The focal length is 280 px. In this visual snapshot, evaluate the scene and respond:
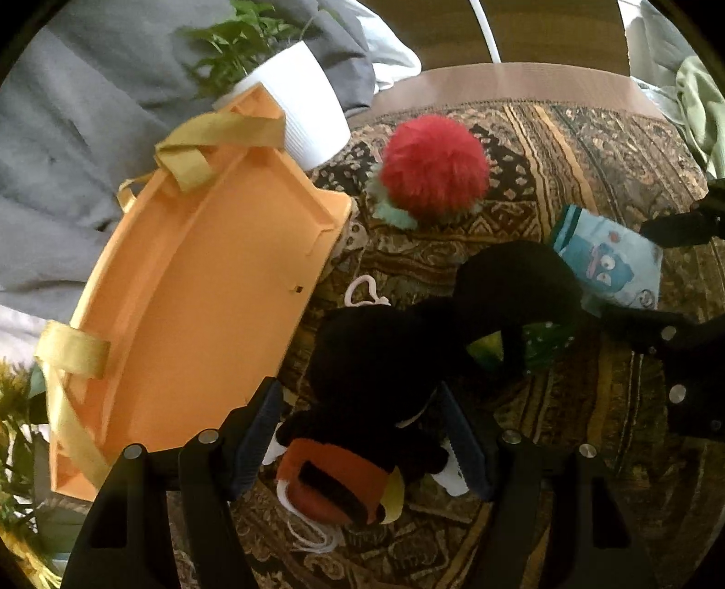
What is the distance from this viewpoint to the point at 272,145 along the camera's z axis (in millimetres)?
158

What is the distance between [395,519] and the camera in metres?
0.106

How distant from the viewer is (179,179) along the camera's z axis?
10.9cm

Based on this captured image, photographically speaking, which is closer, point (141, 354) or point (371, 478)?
point (371, 478)

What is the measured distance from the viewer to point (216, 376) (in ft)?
0.530

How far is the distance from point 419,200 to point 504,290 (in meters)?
0.097

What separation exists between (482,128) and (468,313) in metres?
0.236

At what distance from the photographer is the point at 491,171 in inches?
7.96

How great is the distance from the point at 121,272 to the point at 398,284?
0.167 meters

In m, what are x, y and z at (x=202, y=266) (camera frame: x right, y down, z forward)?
(-0.093, -0.017, 0.145)

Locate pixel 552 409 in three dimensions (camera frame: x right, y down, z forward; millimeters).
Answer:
(96, 56, 109)

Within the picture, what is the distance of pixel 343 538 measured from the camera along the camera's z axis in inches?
4.64

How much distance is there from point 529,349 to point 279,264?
0.169m

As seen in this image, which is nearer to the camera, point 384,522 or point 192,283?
point 384,522

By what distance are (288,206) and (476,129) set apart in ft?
0.672

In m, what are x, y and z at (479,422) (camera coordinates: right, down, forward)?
(0.038, 0.041, 0.079)

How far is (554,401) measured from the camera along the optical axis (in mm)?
110

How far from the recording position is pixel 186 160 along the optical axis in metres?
0.110

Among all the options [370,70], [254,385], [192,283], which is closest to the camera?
[192,283]

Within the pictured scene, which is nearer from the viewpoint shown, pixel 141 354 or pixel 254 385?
pixel 141 354

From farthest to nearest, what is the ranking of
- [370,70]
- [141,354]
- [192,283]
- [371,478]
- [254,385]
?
[370,70]
[254,385]
[192,283]
[141,354]
[371,478]

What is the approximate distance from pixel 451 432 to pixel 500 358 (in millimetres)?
35

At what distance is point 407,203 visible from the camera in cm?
18.0
